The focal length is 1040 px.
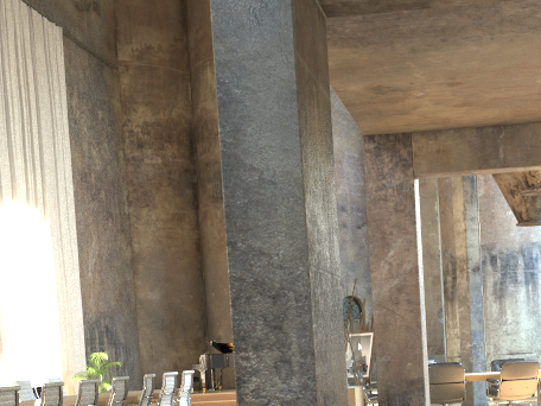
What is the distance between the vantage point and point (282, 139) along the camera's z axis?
18.9 feet

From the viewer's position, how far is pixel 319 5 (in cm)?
672

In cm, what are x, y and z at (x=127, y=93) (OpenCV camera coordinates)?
(-366, -274, 2910)

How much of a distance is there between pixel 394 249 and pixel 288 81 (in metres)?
7.70

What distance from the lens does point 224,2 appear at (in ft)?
19.5

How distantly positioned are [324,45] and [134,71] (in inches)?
900

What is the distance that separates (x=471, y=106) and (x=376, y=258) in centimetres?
233

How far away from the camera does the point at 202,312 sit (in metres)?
29.3

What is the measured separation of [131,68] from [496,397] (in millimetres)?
17063

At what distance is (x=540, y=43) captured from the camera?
976 centimetres

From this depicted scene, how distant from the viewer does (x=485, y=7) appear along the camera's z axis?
876 cm

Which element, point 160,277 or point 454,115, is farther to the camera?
point 160,277

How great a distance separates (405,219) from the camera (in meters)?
13.3

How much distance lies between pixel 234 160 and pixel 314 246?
2.07 feet

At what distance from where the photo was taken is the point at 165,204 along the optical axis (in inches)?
1143

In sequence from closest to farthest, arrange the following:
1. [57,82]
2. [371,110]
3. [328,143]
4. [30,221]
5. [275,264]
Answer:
[275,264] < [328,143] < [371,110] < [30,221] < [57,82]

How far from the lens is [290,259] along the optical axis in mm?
5682

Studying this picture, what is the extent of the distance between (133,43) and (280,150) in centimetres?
2415

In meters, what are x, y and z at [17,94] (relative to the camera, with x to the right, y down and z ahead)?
(-4.99, -2.04, 22.50)

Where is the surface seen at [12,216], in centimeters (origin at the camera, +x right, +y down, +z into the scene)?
(-501, 34, 2155)

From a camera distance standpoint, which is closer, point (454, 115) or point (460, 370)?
point (454, 115)

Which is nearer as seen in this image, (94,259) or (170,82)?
(94,259)

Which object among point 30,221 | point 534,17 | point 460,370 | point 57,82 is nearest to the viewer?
point 534,17
